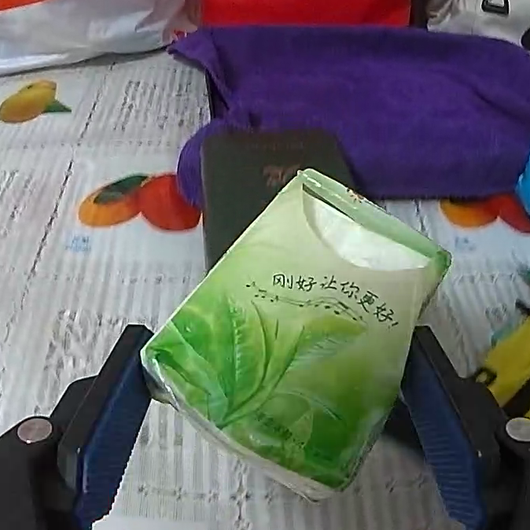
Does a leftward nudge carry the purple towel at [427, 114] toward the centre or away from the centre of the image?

toward the centre

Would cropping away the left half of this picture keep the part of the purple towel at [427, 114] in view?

yes

